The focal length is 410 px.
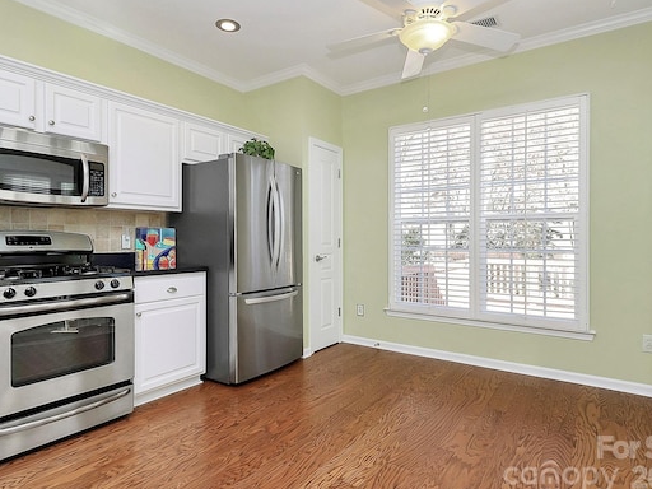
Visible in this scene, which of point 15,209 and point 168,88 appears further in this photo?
point 168,88

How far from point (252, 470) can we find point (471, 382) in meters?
1.92

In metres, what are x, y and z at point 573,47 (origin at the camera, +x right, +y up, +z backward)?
(1.94, 1.54, -3.18)

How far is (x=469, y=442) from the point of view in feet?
7.58

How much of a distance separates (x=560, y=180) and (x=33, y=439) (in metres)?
3.88

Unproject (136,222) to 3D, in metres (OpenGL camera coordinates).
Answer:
(-1.54, 0.18, -3.29)

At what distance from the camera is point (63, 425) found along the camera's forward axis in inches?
89.7

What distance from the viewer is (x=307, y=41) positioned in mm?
3341

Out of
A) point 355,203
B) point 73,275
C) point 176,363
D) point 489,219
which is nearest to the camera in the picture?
point 73,275

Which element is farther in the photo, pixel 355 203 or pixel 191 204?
pixel 355 203

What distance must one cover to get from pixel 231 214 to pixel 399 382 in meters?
1.86

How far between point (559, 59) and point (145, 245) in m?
3.61

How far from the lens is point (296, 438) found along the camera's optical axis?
2348 mm

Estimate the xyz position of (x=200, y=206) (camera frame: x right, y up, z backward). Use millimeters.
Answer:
(-1016, 305, -3270)

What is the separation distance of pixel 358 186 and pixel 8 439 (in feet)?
11.1

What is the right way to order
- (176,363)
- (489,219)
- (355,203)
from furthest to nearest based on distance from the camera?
(355,203), (489,219), (176,363)

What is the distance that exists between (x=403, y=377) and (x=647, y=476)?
1639 millimetres

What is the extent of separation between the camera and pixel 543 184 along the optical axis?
3.27 meters

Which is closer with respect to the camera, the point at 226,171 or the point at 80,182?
the point at 80,182

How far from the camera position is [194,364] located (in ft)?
10.2

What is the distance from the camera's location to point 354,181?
14.2 feet

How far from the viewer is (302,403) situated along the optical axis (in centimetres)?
285

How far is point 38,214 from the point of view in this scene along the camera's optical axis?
2691mm
